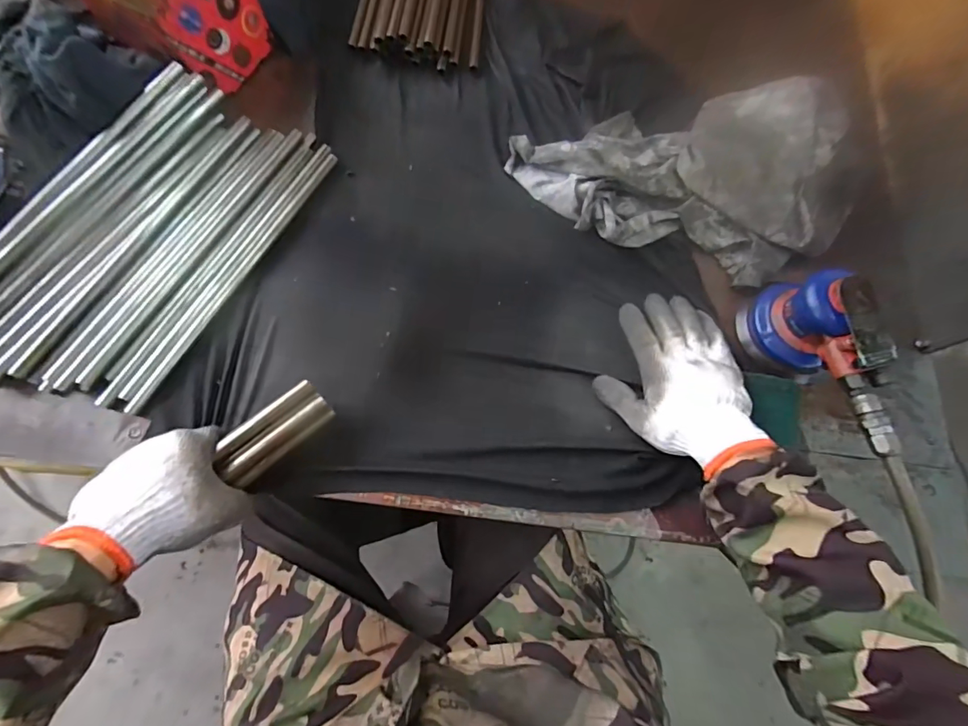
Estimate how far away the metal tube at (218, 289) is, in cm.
49.4
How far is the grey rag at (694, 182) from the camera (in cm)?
51.5
